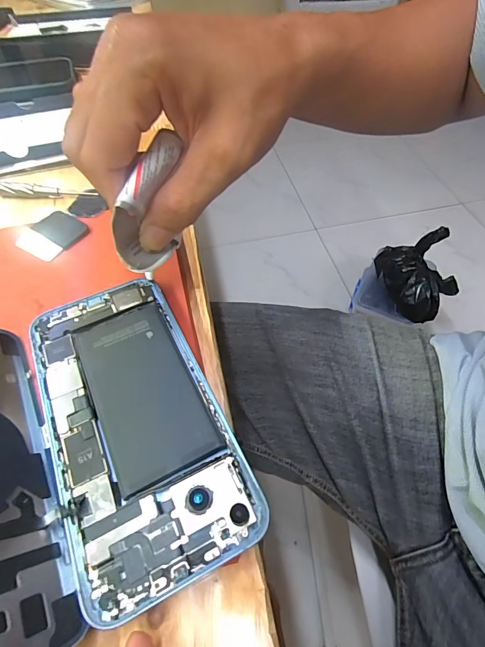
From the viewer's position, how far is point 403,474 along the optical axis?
32.4cm

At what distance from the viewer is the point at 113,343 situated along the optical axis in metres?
0.199

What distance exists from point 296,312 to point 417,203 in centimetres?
117.9

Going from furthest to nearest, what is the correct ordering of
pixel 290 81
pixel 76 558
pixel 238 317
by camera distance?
1. pixel 238 317
2. pixel 290 81
3. pixel 76 558

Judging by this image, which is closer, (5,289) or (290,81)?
(290,81)

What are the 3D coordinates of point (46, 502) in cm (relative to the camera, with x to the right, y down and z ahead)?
(-8.4, 7.7, 15.3)

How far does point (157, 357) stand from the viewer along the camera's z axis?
0.195m

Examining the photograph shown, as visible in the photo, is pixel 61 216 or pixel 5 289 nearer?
pixel 5 289

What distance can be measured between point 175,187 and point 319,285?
3.531 ft

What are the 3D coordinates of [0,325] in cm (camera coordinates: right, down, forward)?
(-14.7, 0.1, 21.7)

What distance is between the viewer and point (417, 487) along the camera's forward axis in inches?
12.48

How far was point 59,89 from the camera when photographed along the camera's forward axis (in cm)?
37.6

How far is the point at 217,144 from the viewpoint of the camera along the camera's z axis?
0.156 metres

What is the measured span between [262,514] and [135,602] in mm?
56

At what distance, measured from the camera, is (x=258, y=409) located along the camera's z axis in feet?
1.227

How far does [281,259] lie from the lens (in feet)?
4.074

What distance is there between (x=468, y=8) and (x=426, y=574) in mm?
429

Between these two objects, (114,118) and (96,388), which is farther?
(96,388)

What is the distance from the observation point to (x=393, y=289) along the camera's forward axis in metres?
0.864

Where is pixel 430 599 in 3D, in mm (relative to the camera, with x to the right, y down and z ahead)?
(149, 219, 283)

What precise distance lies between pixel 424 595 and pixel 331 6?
1.789 metres

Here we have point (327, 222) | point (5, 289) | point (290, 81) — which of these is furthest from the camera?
point (327, 222)

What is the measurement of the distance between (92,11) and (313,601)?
43.78 inches
